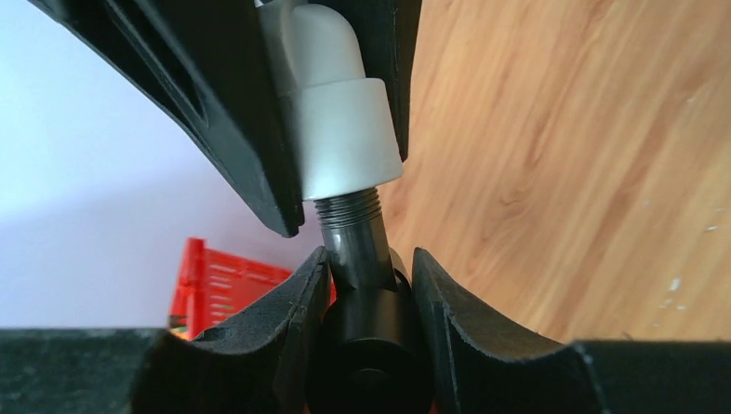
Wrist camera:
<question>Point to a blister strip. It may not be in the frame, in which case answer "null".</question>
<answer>null</answer>
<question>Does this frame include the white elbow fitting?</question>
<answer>yes</answer>
